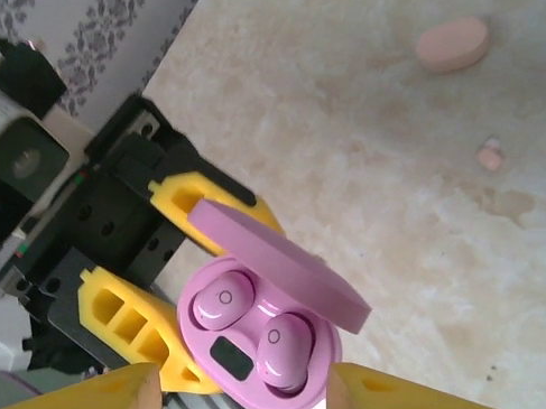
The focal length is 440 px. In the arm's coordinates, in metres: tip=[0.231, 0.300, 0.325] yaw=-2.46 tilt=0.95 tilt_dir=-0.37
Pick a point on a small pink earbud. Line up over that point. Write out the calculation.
Small pink earbud: pixel (224, 299)
Where the gripper would land: (474, 372)
Offset right in the image ≈ -0.027 m
Offset up in the image ≈ 0.023 m
Image right, in the arm's axes = (cos(yaw), sin(yaw)) = (cos(-2.46), sin(-2.46)) = (-0.777, -0.630)
Image up, in the arm's axes = (-sin(yaw), cos(yaw)) = (0.630, -0.777)
Move = offset right × image right + offset up × image up = -0.027 × (-0.777, -0.630) + 0.023 × (0.630, -0.777) = (0.035, -0.001) m
Goal = tip + move = (0.231, 0.300) + (0.035, -0.001) = (0.266, 0.299) m
Distance to move = √(0.035² + (-0.001)²) = 0.035 m
Lined up before the move (within 0.02 m)? 0.035 ≥ 0.02, so no
